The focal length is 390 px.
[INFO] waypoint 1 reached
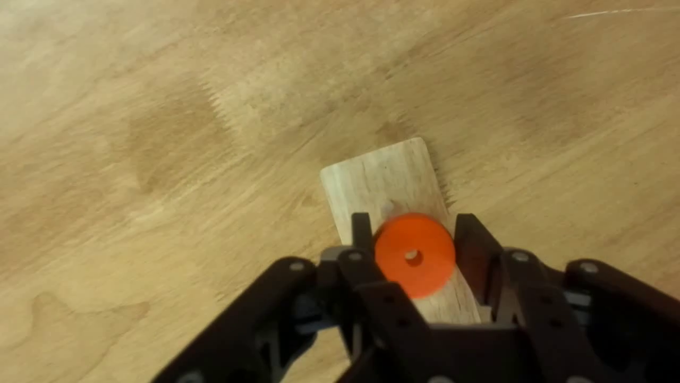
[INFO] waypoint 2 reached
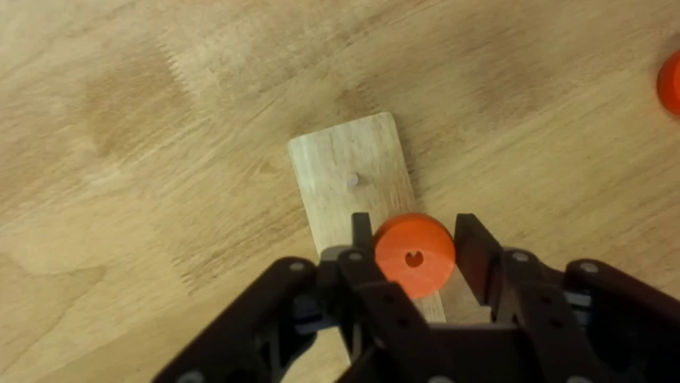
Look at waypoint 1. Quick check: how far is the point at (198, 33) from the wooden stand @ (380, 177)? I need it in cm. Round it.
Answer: 12 centimetres
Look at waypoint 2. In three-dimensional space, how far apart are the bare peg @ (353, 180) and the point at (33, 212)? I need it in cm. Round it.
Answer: 17 centimetres
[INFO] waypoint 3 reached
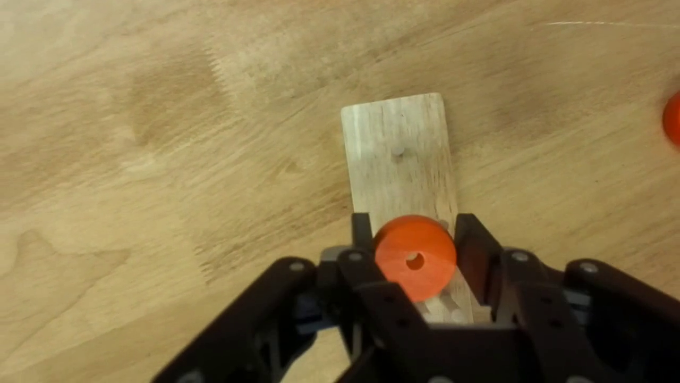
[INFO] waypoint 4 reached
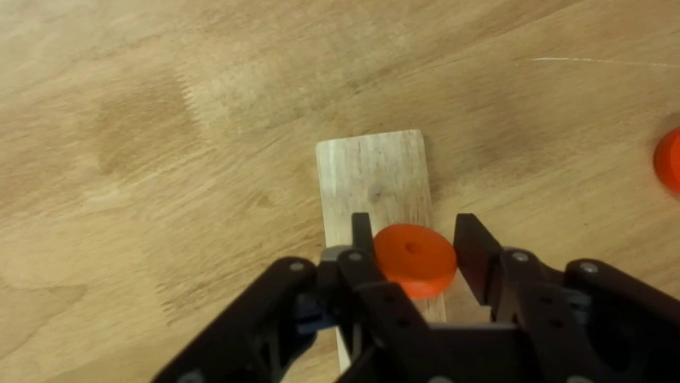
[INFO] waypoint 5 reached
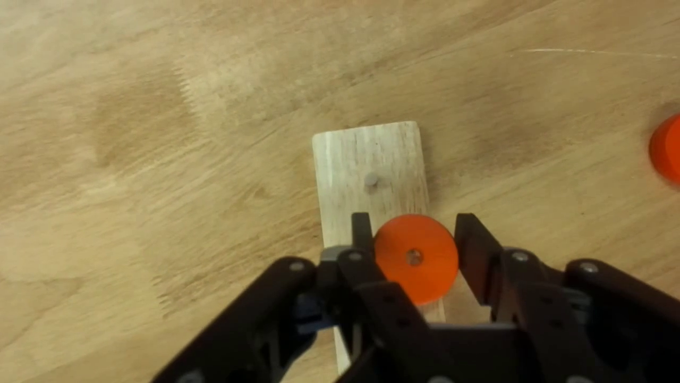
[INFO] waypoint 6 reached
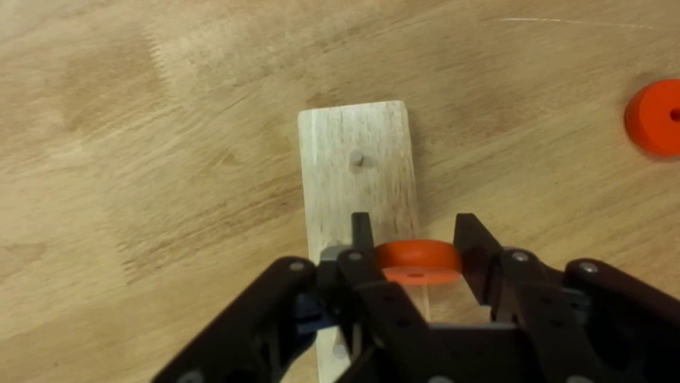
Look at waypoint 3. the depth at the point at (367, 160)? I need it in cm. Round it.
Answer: 21 centimetres
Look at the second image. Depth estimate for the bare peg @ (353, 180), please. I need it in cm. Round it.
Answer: 19 centimetres
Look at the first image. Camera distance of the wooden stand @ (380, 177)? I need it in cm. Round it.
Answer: 18 centimetres
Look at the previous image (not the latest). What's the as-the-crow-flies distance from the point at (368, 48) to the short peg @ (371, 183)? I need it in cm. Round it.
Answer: 8 centimetres
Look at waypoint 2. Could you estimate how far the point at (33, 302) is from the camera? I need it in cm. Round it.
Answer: 21 centimetres
